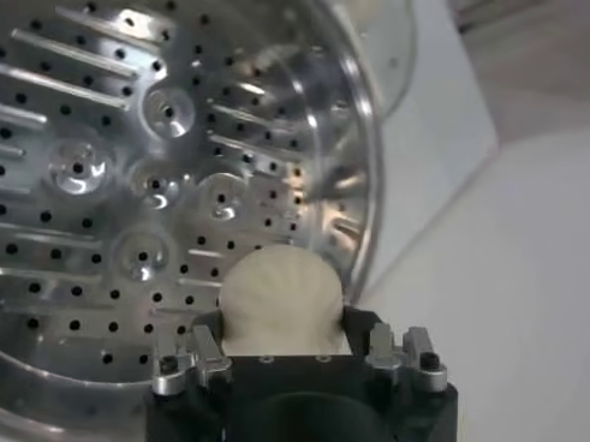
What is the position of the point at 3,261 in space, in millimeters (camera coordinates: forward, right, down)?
(230, -181, 25)

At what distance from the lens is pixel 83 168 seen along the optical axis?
0.250m

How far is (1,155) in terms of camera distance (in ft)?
0.737

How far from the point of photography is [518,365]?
416 mm

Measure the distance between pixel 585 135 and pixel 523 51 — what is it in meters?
0.417

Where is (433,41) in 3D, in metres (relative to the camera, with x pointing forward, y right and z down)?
(0.620, 0.209, -0.273)

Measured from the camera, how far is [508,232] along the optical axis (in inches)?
22.59

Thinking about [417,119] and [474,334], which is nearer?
[474,334]

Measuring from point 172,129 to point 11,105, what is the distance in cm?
9.9

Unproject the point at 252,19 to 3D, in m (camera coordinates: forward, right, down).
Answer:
(0.303, -0.033, -0.154)

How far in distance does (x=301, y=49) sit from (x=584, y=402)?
391 millimetres

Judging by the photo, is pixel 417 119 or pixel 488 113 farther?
pixel 488 113

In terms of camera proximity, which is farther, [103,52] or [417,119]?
[417,119]

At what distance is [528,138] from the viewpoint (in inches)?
28.15

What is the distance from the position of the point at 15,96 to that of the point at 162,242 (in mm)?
128

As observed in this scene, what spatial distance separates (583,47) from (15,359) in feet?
3.627

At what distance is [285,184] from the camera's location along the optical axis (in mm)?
331

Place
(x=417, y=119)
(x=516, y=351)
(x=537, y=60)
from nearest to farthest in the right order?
(x=516, y=351), (x=417, y=119), (x=537, y=60)

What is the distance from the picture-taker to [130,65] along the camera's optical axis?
26.3 centimetres

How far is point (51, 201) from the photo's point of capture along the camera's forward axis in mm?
241

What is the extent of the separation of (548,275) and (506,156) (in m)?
0.287

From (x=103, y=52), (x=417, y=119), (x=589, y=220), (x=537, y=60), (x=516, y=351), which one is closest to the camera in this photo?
(x=103, y=52)

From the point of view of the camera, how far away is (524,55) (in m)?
0.949
